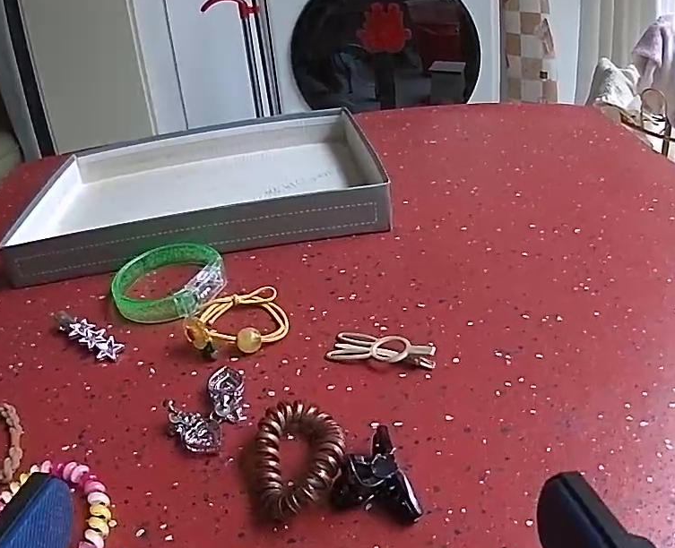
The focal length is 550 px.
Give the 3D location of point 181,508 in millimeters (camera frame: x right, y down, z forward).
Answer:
(-64, 97, 207)

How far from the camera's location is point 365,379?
10.57 inches

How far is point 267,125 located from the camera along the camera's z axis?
54.8cm

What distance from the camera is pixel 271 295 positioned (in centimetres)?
33.3

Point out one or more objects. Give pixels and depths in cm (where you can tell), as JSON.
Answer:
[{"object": "cream hair clip", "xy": [380, 351], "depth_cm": 27.8}, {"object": "brown spiral hair tie", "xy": [295, 460]}]

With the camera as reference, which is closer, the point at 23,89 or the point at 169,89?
the point at 23,89

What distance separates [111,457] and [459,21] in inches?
54.82

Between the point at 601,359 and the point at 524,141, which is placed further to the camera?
the point at 524,141

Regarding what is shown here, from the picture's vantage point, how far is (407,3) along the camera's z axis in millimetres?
1292

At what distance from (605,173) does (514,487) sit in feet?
1.19

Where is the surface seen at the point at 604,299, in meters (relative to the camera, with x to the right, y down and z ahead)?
(0.162, 0.013, 0.307)

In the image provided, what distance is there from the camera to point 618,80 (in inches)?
35.33

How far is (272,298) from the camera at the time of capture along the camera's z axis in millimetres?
326

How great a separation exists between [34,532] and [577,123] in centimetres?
65.4

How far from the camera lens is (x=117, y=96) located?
112.0cm

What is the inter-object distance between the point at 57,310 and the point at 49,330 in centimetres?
2.3

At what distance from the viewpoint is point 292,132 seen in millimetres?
555

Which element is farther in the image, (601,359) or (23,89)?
(23,89)
